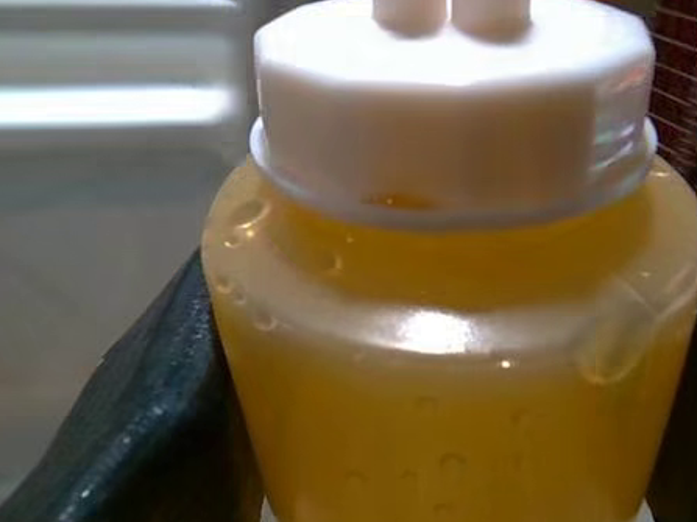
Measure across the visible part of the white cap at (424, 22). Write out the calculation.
True size: about 3.9 cm
Edge pixels: (272, 22), (641, 22)
Apparent size = 641 - 272 = 369 px
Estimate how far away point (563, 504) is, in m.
0.062
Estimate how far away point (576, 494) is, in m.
0.062
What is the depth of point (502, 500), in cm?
6.0
